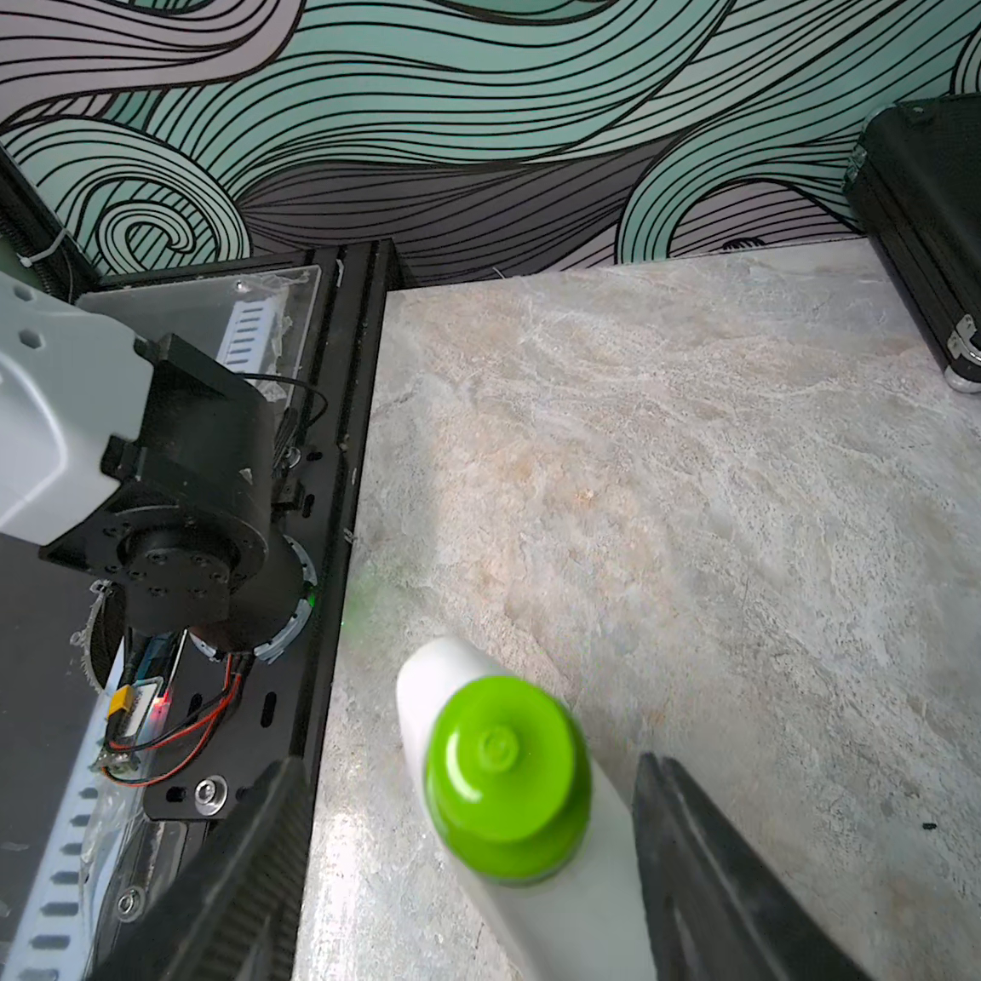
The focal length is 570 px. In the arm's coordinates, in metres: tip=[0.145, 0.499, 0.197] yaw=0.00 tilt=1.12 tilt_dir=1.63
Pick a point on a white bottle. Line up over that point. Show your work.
White bottle: at (526, 812)
Where the gripper would land: (463, 792)
Offset right in the picture: about 0.011 m
Offset up in the picture: about -0.003 m
Picture right, in the arm's axes = (cos(yaw), sin(yaw)) = (cos(0.00), sin(0.00)) = (1.000, 0.000)
Picture up, in the arm's axes = (-sin(yaw), cos(yaw)) = (0.000, 1.000)
Move = offset right * picture right + offset up * picture up = 0.011 * (1.000, 0.000) + (-0.003) * (0.000, 1.000) = (0.011, -0.003) m
Goal = tip + move = (0.145, 0.499) + (0.011, -0.003) = (0.156, 0.496) m
Distance to move = sqrt(0.011^2 + (-0.003)^2) = 0.011 m
Lined up already (within 0.02 m)? 0.011 < 0.02, so yes
